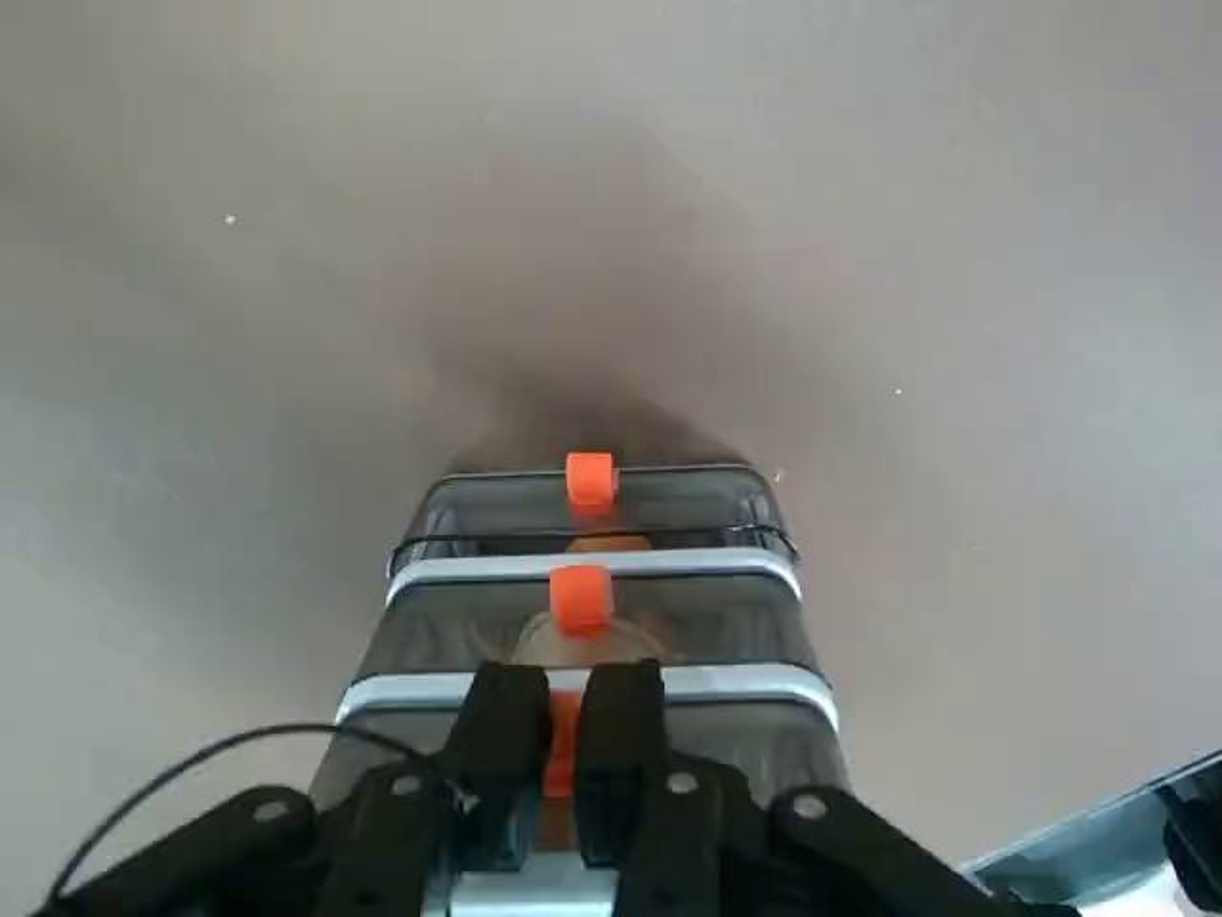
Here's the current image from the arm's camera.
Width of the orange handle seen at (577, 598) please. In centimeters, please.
1.7 cm

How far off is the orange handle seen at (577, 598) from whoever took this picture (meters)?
0.202 m

